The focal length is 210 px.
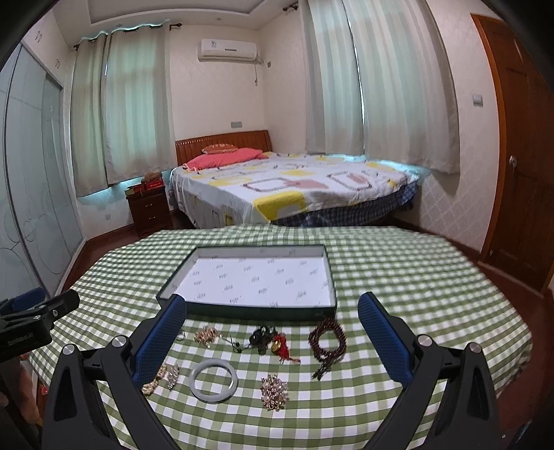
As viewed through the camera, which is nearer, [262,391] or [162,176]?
[262,391]

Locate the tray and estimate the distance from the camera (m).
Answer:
(242,309), 0.335 m

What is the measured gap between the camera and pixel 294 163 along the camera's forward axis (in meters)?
1.729

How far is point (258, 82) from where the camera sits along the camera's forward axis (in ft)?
8.533

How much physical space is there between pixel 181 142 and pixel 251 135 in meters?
1.014

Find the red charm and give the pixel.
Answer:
(280, 345)

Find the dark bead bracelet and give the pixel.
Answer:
[327, 341]

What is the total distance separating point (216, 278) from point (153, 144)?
240.8 centimetres

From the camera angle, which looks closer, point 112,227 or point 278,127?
point 112,227

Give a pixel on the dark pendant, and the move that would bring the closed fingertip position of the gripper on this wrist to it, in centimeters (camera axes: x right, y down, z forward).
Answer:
[260, 338], offset (-1.5, 11.7, 16.9)

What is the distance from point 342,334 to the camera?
287 millimetres

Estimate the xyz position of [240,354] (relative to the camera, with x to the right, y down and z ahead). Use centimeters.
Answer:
(-4.4, 17.6, 28.2)

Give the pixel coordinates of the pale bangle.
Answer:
(213, 380)

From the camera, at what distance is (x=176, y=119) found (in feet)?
7.288

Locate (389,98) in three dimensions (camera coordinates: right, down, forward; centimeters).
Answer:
(98.3, -114.2, 125.1)

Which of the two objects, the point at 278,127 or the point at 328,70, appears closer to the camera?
the point at 328,70

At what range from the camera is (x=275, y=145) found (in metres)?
2.918

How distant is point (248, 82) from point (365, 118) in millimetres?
1950

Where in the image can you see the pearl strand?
[162, 372]

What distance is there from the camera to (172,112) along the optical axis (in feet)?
7.094

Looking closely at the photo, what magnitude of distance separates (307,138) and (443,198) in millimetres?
1590

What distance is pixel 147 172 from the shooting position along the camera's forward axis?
217.3 cm

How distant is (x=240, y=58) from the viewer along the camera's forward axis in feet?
7.350
